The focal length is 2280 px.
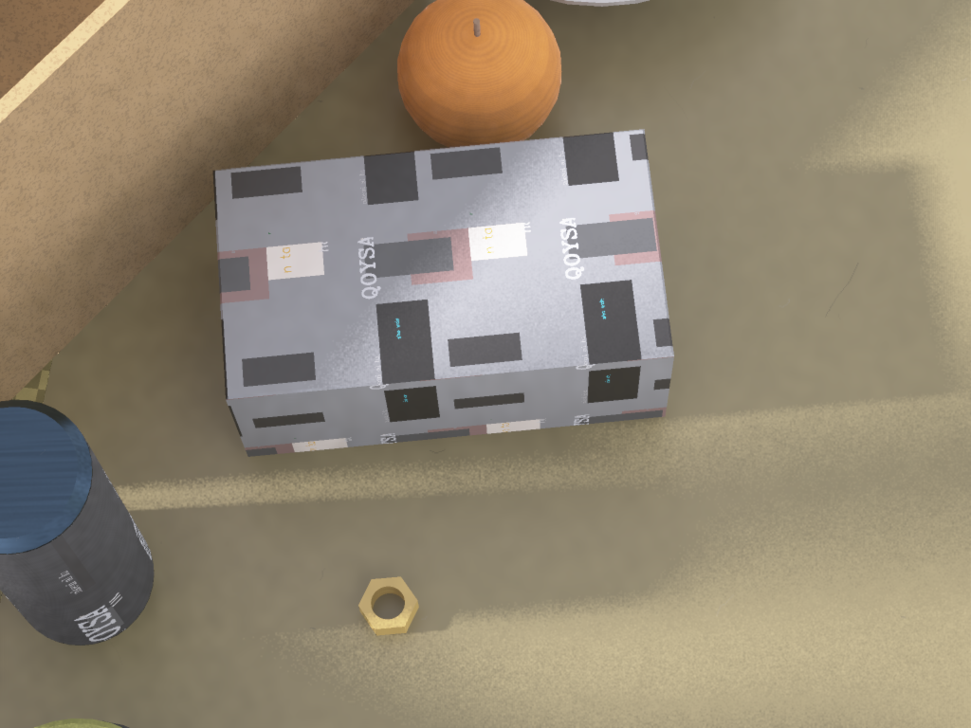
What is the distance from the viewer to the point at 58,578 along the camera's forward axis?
0.771 meters

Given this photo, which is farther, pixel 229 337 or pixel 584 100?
pixel 584 100

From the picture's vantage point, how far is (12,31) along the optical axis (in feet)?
3.108

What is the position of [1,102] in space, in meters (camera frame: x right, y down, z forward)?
(-0.159, -0.086, 0.748)

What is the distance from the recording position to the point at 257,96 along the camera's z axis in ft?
2.920

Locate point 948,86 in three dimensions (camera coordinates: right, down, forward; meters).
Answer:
(0.189, -0.113, 0.931)

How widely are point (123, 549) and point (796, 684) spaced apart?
253mm

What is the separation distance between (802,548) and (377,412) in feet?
0.556

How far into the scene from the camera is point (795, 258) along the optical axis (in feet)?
2.974

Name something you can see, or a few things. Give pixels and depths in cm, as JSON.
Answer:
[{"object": "can", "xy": [65, 532], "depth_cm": 74.0}, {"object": "box", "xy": [442, 293], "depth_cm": 83.2}]

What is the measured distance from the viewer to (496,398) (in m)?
0.846

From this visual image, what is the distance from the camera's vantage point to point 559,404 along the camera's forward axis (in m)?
0.859

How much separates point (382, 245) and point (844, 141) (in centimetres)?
20.7

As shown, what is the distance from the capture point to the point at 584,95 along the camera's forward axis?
934 mm

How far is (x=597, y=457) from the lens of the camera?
87.9cm

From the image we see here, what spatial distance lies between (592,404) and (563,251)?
6.3 cm

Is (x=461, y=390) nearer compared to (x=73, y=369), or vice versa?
(x=461, y=390)
